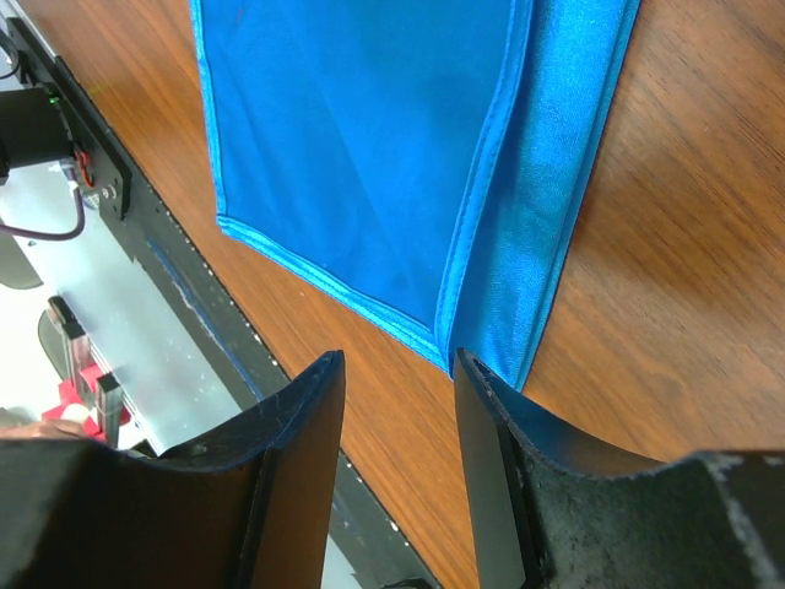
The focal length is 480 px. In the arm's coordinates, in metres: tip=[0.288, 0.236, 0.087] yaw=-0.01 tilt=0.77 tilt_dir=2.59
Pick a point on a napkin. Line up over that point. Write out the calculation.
Napkin: at (369, 147)
Where the gripper would land: (508, 281)
Offset right in the picture ~ -0.080 m
Offset up in the picture ~ 0.041 m
Picture right, in the arm's axes = (cos(yaw), sin(yaw)) = (cos(-0.01), sin(-0.01)) = (1.000, -0.010)
Picture up, in the arm's axes = (-sin(yaw), cos(yaw)) = (0.010, 1.000)
Move = offset right * picture right + offset up * picture up = -0.080 * (1.000, -0.010) + 0.041 * (0.010, 1.000) = (-0.080, 0.042) m
New position = tip + move = (0.288, 0.236) + (-0.080, 0.042) = (0.208, 0.278) m
Distance to move = sqrt((-0.080)**2 + 0.042**2) = 0.090 m
Lined up before the move (within 0.02 m)? 0.090 >= 0.02, so no
